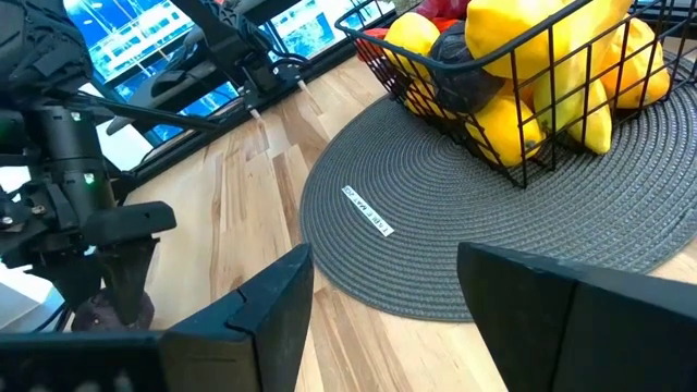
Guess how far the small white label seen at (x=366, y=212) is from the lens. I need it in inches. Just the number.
13.4
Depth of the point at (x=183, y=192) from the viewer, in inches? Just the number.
23.0
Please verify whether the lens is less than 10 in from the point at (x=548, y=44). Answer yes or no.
yes
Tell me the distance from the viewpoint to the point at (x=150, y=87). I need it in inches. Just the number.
42.9
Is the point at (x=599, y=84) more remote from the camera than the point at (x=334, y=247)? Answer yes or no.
no
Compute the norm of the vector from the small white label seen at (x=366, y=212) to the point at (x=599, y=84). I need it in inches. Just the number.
8.1
